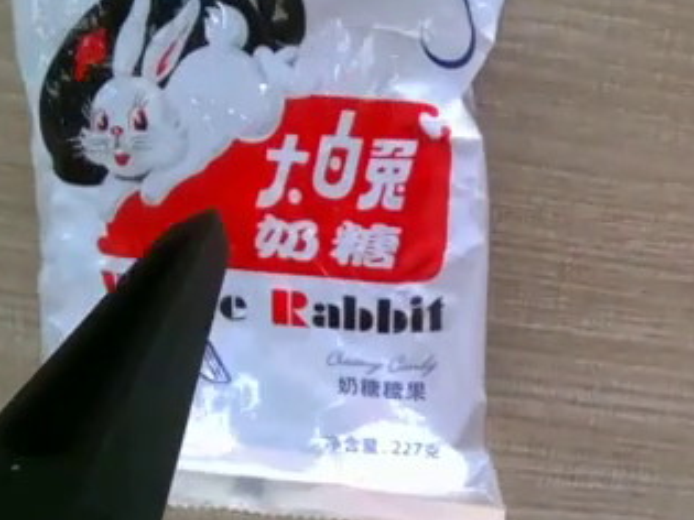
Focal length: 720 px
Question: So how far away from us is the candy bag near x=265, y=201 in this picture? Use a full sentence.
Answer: Seen from the camera, the candy bag near x=265, y=201 lies at a depth of 17.5 centimeters.

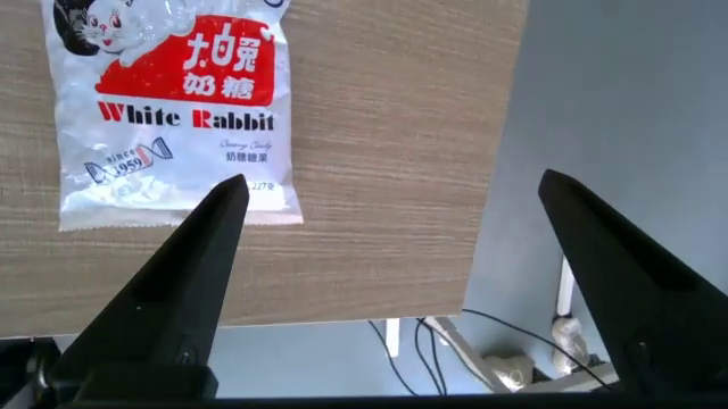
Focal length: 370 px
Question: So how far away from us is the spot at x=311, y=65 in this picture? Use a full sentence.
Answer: Seen from the camera, the spot at x=311, y=65 lies at a depth of 23.8 centimeters.

